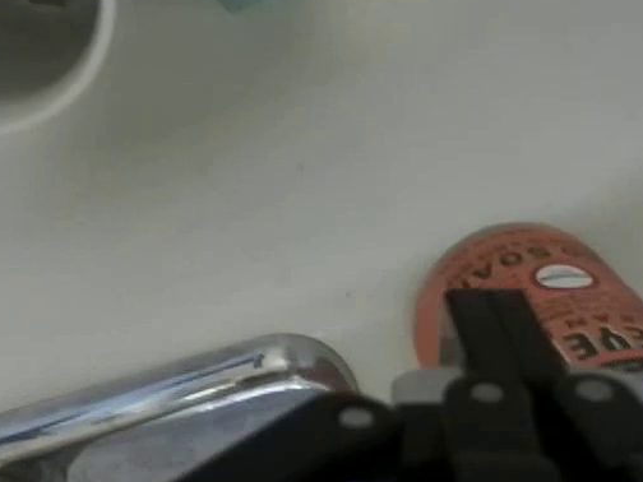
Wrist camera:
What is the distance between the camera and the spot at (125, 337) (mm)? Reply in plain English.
Depth: 315 mm.
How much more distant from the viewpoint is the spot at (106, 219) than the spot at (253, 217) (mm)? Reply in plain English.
54 mm farther.
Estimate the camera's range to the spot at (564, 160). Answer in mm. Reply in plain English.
Estimated at 318 mm.
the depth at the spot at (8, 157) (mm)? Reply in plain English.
459 mm or so.
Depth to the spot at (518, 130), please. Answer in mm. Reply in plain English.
333 mm from the camera.
